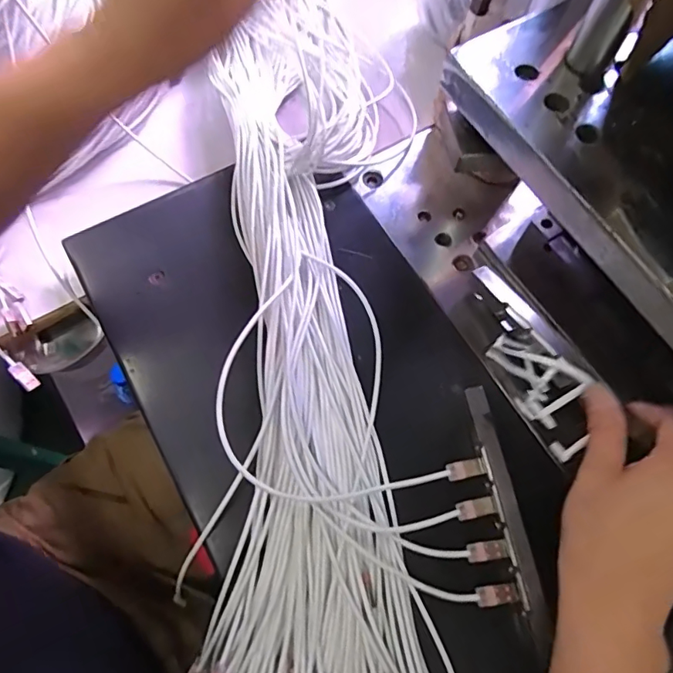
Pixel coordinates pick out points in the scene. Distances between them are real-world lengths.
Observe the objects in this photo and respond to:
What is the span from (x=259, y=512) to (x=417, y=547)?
0.373 ft

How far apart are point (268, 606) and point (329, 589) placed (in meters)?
0.044

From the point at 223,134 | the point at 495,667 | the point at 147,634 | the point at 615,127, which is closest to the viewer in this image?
the point at 615,127

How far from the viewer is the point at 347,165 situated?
468mm

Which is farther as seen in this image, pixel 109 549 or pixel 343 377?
pixel 109 549

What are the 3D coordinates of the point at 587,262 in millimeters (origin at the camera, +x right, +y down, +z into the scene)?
(199, -58, 395)

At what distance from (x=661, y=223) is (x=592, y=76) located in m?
0.093

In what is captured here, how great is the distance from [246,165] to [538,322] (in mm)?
286

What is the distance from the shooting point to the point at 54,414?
3.273 feet

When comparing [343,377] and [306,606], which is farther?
[343,377]

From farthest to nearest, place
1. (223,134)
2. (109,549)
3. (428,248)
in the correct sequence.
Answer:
(428,248)
(223,134)
(109,549)

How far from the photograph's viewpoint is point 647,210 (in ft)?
0.796

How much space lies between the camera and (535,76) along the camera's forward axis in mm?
273

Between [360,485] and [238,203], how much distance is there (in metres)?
0.264

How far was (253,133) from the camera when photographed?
0.447 m

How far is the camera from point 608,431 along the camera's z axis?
12.55 inches

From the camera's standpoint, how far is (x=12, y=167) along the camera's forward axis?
0.313 m

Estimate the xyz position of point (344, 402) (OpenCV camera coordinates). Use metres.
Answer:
(0.006, 0.051, 0.385)

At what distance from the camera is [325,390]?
1.267 feet

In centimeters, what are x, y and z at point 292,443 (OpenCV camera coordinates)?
(-3.1, 7.7, 35.9)

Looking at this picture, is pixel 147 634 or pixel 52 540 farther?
pixel 52 540

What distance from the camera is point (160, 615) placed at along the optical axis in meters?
0.468

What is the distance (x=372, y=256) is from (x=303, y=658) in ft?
1.033
